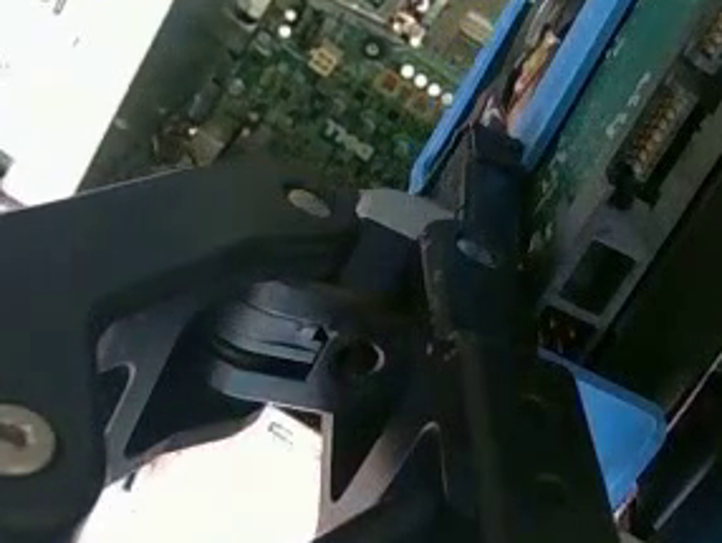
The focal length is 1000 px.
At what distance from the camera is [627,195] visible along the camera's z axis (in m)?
0.112

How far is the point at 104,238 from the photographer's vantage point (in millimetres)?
97

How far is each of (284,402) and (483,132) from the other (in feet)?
0.199

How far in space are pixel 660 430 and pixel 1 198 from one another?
0.309 meters

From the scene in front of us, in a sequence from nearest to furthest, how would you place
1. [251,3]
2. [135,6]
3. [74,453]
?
[74,453] → [135,6] → [251,3]

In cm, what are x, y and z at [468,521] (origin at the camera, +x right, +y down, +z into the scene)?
(0.9, 2.0, 7.9)

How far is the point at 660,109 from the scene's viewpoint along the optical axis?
0.110 m

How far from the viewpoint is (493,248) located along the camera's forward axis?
0.402 ft

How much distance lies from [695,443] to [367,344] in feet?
0.148

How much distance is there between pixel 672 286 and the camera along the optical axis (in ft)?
0.377

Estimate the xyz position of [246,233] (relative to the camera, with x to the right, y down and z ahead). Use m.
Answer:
(-0.012, -0.004, 0.106)

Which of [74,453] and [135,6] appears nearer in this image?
[74,453]

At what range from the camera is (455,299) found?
0.112 metres

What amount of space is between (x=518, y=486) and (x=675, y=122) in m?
0.050

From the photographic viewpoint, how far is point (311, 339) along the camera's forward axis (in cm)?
11.3

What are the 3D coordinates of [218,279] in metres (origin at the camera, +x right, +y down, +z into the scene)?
(-0.014, 0.001, 0.103)

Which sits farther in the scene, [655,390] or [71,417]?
[655,390]

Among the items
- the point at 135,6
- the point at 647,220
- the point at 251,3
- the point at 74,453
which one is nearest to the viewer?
the point at 74,453

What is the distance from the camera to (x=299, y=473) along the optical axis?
63.9cm

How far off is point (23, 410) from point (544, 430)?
43 mm

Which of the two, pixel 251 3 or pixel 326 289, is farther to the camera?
pixel 251 3

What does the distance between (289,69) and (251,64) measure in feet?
0.059

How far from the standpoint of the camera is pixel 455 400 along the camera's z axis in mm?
92
